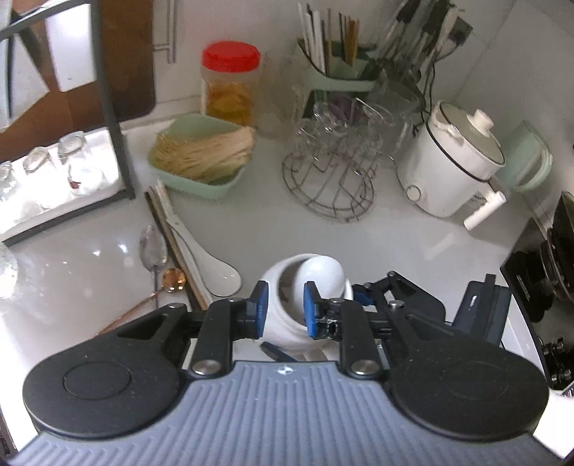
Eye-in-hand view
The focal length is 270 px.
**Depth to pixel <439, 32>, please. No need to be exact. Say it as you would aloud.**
Thirty-seven centimetres

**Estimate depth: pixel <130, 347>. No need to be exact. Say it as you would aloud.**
Six centimetres

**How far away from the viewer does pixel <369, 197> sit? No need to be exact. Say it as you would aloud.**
Forty-six centimetres

